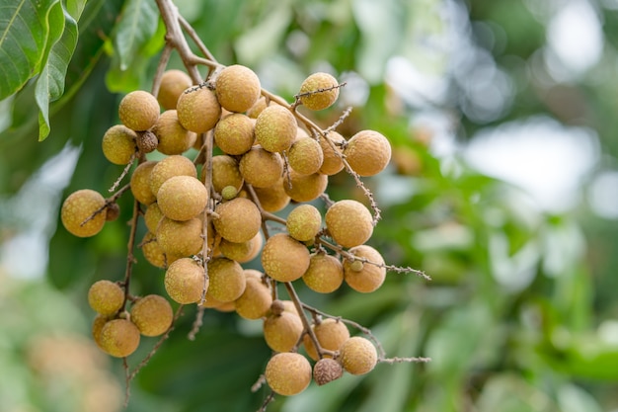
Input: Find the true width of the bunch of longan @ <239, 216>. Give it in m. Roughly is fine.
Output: Approximately 0.17 meters
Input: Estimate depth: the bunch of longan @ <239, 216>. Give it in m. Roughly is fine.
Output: Approximately 0.53 meters
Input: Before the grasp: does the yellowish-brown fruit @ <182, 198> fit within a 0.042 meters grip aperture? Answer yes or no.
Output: Yes
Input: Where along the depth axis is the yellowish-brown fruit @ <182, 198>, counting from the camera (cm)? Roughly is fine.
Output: Approximately 51 centimeters
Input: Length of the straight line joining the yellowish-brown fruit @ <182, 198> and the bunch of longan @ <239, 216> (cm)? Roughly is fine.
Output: Approximately 3 centimeters
